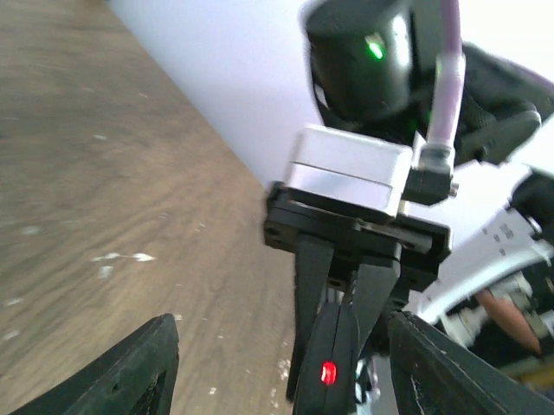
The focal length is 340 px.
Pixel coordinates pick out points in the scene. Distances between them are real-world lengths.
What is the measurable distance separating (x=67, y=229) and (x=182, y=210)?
0.540 ft

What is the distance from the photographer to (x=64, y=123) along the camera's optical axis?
371 millimetres

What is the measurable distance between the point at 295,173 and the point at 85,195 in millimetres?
294

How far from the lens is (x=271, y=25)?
2.202 ft

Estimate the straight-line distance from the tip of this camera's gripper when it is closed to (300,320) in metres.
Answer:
0.069

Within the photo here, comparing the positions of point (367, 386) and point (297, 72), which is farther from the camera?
point (297, 72)

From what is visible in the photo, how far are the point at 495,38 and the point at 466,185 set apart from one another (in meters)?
0.283

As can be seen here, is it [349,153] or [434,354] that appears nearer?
[434,354]

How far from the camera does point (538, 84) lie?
21.3 cm

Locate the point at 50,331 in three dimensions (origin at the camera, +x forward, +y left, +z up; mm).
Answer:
(240, 165, -87)

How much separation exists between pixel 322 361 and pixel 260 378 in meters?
0.324

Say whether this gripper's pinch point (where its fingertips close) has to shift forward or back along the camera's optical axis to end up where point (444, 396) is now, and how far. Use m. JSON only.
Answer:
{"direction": "back", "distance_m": 0.032}

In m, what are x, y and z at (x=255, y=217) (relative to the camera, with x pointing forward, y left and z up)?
(0.623, 0.045, -0.013)

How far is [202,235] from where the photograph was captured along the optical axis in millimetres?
458

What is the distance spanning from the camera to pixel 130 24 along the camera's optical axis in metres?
0.701

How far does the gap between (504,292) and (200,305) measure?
85.4 centimetres

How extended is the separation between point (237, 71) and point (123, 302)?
0.558 m

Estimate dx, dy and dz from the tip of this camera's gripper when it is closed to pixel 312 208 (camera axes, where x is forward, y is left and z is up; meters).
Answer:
(0.087, -0.016, 0.036)

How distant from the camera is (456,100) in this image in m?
0.128

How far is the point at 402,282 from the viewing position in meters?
0.188

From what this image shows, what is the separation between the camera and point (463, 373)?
6.2cm

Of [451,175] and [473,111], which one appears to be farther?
[473,111]

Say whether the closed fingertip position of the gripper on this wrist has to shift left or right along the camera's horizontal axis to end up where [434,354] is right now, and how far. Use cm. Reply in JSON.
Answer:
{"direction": "right", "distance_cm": 3.1}

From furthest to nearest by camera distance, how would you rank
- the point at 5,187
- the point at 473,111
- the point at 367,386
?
the point at 367,386 > the point at 5,187 > the point at 473,111

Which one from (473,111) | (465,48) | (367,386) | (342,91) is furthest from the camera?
(367,386)

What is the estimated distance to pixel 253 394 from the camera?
36.0 cm

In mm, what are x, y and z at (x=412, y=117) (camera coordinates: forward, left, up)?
(221, -87, 61)
